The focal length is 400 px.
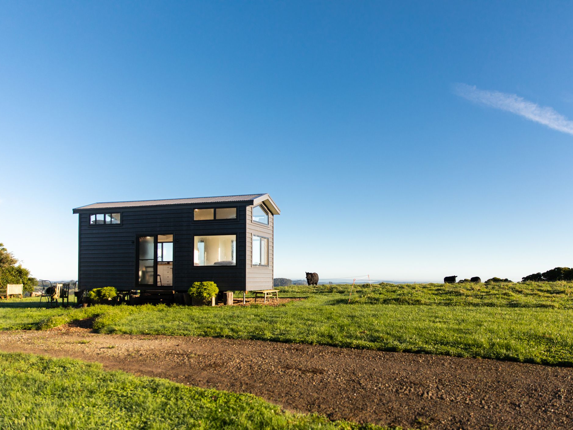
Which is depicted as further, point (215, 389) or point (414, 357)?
point (414, 357)

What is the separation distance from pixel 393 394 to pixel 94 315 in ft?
32.8

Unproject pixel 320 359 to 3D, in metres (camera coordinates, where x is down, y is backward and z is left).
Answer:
(2.30, -6.34, -0.55)

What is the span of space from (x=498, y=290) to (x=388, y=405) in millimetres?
14787

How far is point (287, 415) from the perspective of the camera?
3916 millimetres

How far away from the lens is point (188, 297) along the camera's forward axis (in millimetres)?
14771

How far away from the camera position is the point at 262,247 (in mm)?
16522

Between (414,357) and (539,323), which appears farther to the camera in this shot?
(539,323)

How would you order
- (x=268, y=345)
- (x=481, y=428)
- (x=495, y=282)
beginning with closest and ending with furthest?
(x=481, y=428), (x=268, y=345), (x=495, y=282)

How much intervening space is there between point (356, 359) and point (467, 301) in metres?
9.06

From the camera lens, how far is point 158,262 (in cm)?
1656

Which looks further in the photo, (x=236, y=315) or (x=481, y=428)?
(x=236, y=315)

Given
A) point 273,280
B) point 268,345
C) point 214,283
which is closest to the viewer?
point 268,345

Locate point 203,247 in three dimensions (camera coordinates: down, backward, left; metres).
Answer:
(1.29, -15.74, 3.23)

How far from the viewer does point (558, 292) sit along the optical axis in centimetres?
1578

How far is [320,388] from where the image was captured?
193 inches

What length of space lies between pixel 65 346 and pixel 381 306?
8.63m

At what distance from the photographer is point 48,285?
55.9 feet

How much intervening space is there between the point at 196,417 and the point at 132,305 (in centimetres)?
1158

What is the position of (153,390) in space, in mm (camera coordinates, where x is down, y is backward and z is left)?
(2050, -4720, 1553)

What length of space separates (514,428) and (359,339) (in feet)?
13.1

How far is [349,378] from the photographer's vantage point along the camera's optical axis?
5307 millimetres

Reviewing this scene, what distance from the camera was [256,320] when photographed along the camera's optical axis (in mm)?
10221
